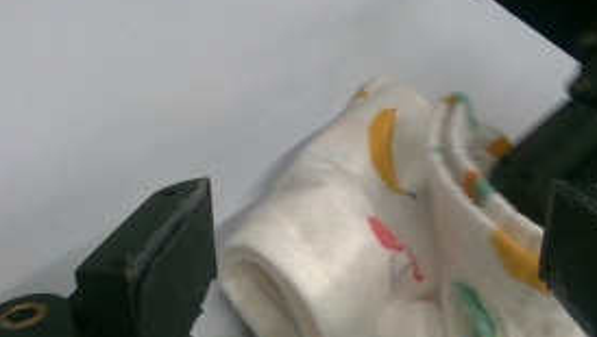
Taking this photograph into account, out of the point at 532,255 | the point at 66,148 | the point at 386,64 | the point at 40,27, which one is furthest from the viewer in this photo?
the point at 386,64

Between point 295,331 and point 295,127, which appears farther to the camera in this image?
point 295,127

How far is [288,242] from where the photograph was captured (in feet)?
0.413

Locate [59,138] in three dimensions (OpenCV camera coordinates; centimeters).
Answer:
(-7.7, -1.0, 16.0)

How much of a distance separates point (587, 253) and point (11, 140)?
0.524ft

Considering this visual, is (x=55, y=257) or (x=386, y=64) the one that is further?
(x=386, y=64)

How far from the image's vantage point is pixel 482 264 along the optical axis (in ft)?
0.447

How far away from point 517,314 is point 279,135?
0.110 meters

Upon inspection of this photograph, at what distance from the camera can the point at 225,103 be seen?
0.196 metres

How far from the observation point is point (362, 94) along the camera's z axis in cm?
22.7

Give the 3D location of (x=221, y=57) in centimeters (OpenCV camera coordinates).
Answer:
(-3.4, -4.9, 21.4)

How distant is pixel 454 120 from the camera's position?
0.535 feet

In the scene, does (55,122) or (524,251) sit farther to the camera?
(55,122)

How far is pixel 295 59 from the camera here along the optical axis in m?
0.233

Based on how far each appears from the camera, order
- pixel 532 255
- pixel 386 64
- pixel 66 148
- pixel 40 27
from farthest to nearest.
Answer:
pixel 386 64 > pixel 40 27 > pixel 66 148 > pixel 532 255

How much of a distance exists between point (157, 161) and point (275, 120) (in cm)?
5.4

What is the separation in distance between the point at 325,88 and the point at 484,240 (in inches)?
4.60

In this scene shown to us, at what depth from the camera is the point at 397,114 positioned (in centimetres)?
21.0

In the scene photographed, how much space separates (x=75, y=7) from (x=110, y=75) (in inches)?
1.64

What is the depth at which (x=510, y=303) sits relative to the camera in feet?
0.435

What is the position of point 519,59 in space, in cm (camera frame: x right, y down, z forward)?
(16.1, -7.9, 33.1)

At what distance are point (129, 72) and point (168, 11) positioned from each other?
0.160ft

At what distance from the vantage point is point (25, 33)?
0.184 meters
